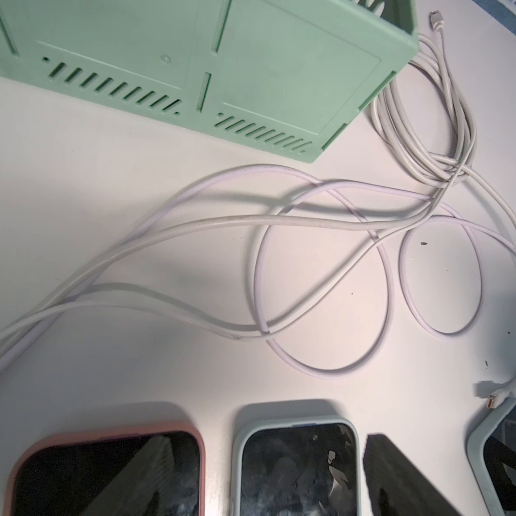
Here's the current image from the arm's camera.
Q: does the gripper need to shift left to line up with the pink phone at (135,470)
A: yes
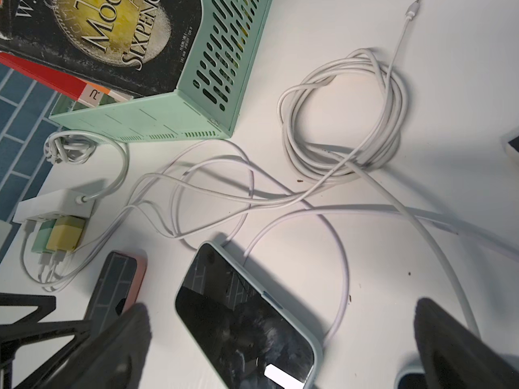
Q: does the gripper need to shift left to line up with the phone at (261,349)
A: yes
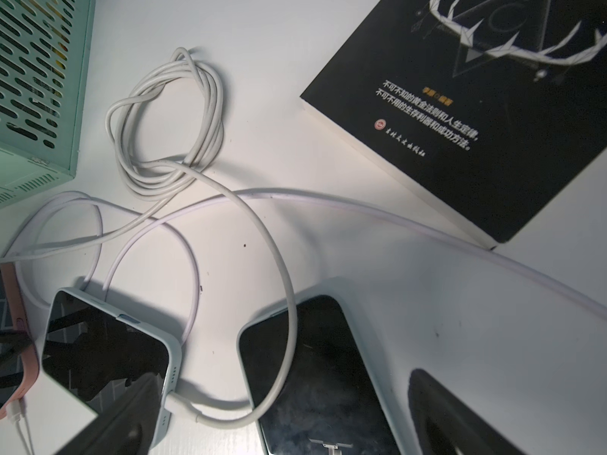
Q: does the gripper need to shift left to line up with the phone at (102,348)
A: yes
